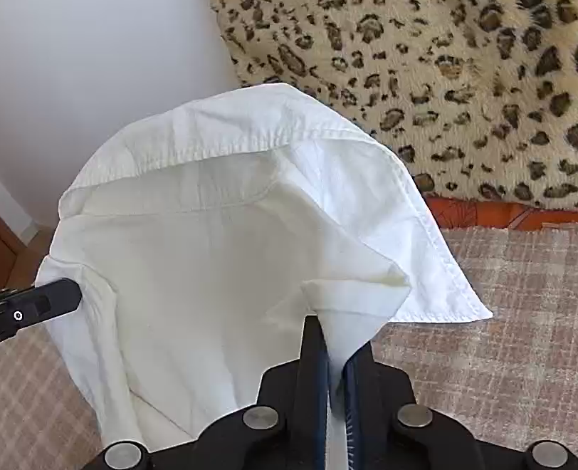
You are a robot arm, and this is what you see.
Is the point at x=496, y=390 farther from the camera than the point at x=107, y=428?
yes
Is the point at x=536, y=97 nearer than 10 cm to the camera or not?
no
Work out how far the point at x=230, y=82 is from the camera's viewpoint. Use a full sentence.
In camera coordinates, the point at x=230, y=82 has a depth of 51.9 cm.
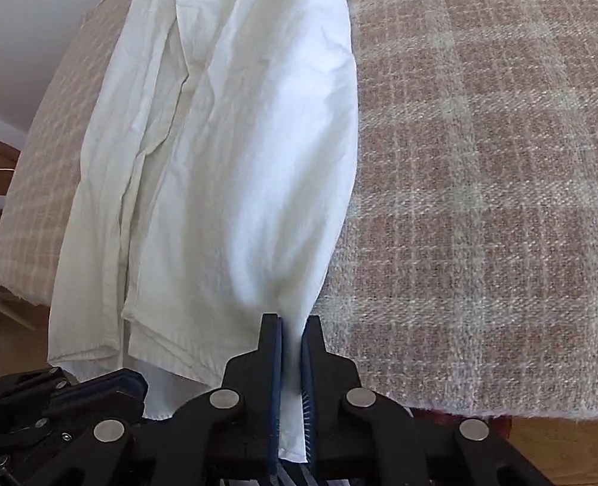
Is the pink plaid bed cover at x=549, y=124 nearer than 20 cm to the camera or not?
yes
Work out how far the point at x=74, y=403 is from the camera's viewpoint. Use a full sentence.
In camera coordinates, the point at x=74, y=403 has a depth of 12.4 cm.
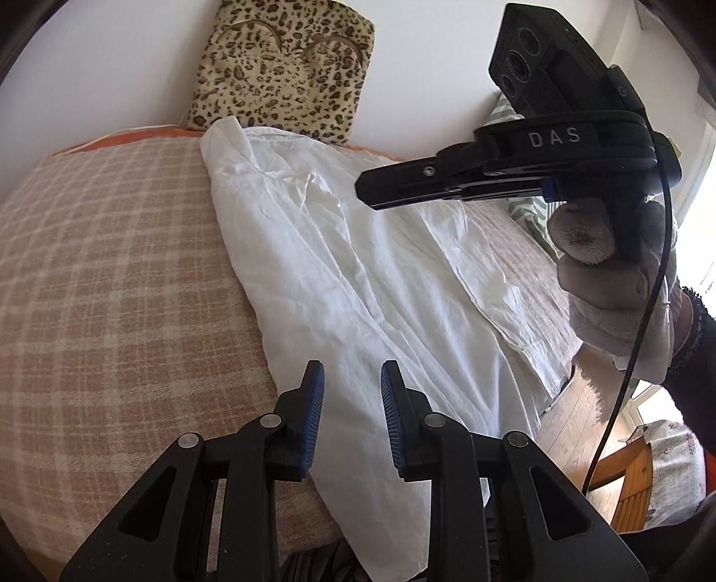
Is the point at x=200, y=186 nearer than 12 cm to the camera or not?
no
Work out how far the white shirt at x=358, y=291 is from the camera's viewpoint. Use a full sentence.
In camera coordinates, the white shirt at x=358, y=291 has a depth of 23.2 cm.
